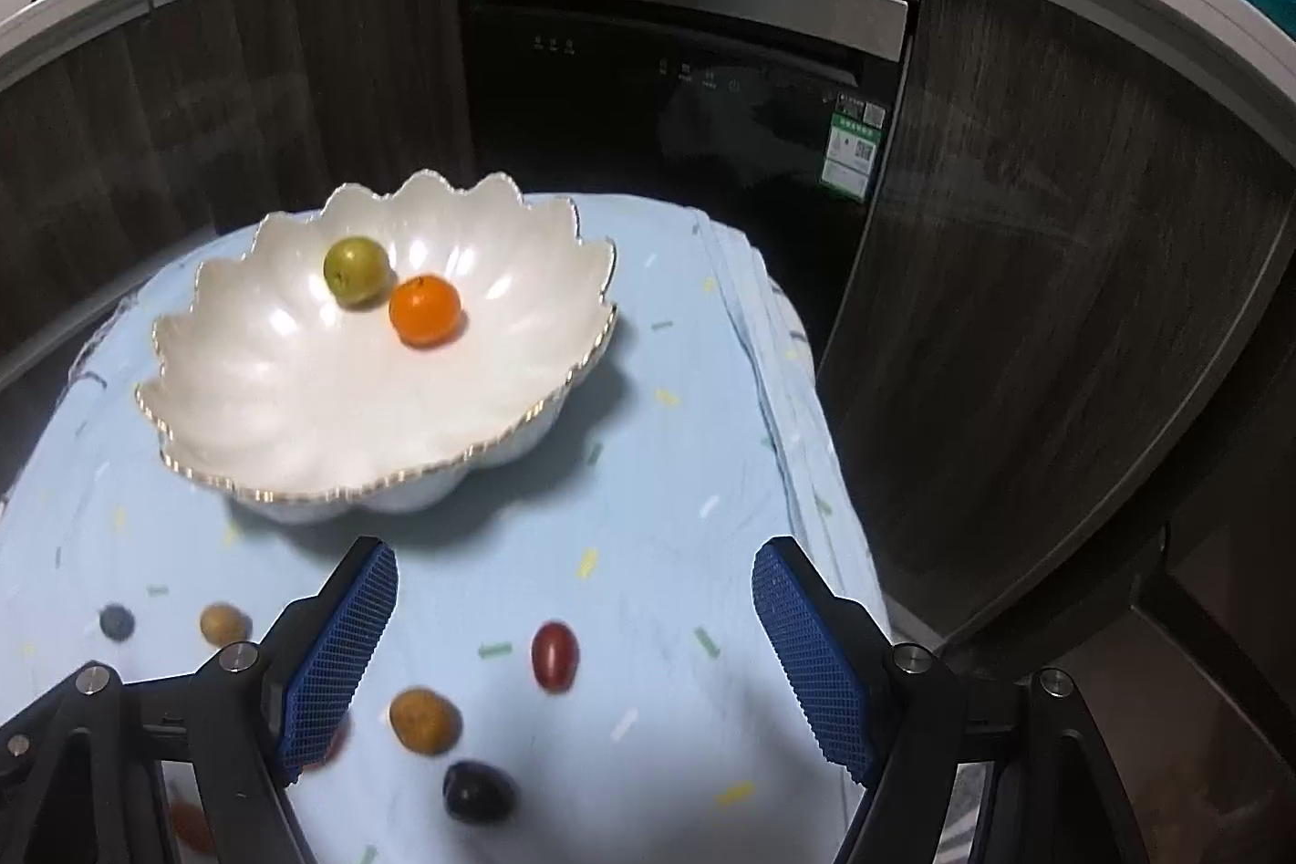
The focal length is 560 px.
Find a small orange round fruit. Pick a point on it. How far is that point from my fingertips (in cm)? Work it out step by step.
Where the fingertips would meet: at (580, 542), depth ≈ 12.9 cm
Small orange round fruit: at (421, 304), depth ≈ 32.8 cm
Ahead = object depth - fingertip depth = 32.8 - 12.9 = 19.9 cm
Right of the fingertips ≈ -9.4 cm
Down from the fingertips ≈ -8.7 cm
Distance = √(ahead² + right² + down²) = √(19.9² + (-9.4)² + (-8.7)²) = 23.7 cm
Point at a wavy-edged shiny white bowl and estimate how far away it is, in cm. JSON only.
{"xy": [290, 402], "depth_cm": 31.5}
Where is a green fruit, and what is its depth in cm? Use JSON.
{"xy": [356, 266], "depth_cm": 35.2}
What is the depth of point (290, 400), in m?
0.318
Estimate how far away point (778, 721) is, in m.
0.185
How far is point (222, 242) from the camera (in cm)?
47.4
